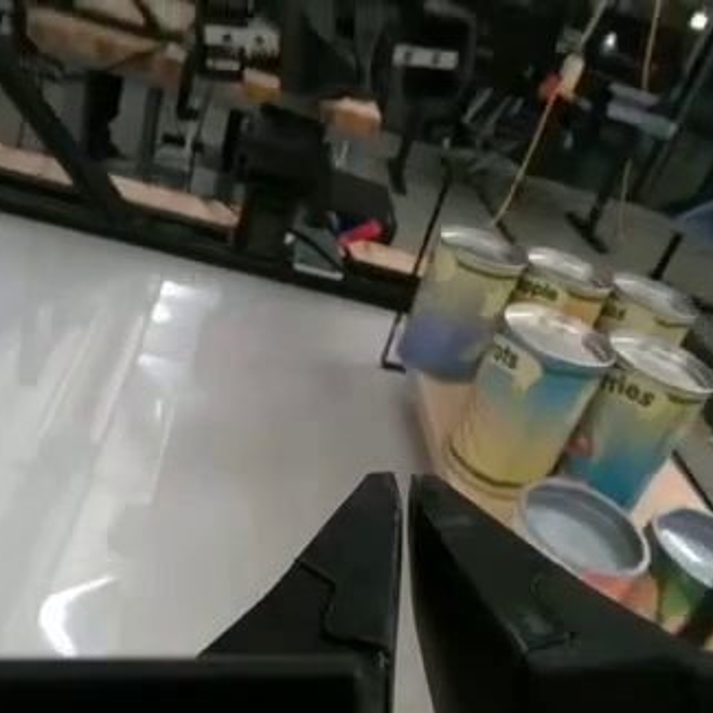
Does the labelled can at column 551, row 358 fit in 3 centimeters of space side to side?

no

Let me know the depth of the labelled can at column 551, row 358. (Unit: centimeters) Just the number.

38.1

